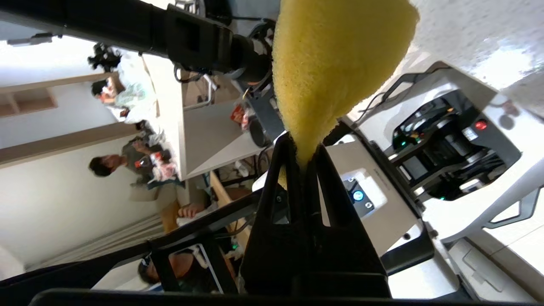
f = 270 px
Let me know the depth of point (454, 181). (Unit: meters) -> 0.987 m.
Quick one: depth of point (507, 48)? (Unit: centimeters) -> 26.4 cm.
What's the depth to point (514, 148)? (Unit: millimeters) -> 817 mm.
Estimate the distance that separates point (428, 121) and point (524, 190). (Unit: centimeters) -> 35.9 cm.
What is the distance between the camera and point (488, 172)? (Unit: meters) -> 0.909 m.
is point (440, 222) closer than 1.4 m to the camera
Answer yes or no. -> Yes.
